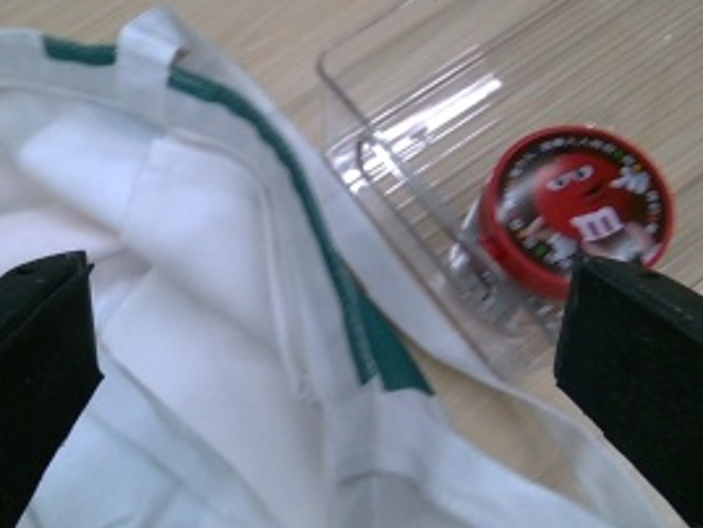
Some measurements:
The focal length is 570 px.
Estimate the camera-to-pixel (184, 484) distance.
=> Estimated at 24.5 centimetres.
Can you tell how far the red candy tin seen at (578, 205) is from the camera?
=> Close to 21.1 centimetres.
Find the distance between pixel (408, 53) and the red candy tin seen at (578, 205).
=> Somewhere around 16.2 centimetres.
